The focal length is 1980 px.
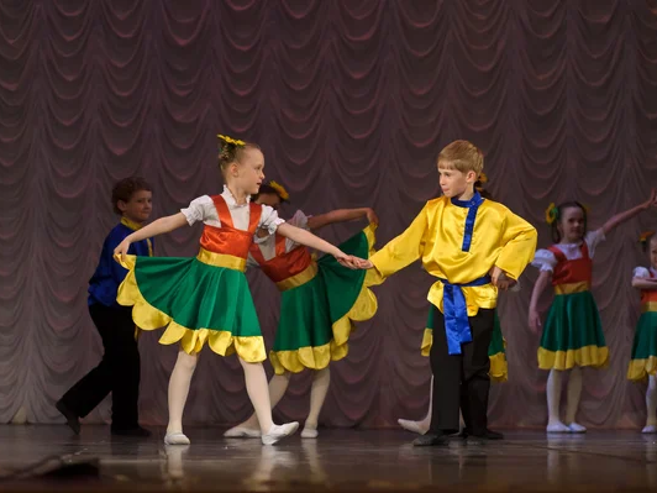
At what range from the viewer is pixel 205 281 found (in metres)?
9.18

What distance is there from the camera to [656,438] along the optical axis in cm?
1093

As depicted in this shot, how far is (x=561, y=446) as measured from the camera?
8.87m

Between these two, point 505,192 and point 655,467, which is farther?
point 505,192

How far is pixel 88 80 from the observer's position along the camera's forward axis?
46.6 ft

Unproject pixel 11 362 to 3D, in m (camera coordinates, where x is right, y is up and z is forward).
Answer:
(-2.23, -0.82, 13.97)

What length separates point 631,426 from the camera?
13.7 meters

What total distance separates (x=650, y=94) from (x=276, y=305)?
3086mm

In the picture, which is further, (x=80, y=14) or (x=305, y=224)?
(x=80, y=14)

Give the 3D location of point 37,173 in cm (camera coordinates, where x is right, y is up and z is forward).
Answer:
(-207, 52, 1417)

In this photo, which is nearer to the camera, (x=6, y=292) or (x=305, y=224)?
(x=305, y=224)

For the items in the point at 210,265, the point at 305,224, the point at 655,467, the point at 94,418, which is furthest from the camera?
the point at 94,418

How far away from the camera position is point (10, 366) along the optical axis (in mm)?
13964

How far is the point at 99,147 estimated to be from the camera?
1414 cm

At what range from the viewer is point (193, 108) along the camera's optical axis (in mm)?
14118

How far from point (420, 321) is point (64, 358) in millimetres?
2508

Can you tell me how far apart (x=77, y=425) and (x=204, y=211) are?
6.09 ft

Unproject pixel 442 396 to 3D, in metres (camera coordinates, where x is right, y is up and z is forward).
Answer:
(0.52, -0.67, 8.96)

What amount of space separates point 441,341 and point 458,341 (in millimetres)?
144

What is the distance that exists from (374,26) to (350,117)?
69 cm

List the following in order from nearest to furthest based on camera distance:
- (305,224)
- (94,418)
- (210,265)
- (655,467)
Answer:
(655,467), (210,265), (305,224), (94,418)

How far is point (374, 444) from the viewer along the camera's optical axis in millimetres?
9444

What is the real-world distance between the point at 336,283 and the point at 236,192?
5.04 ft
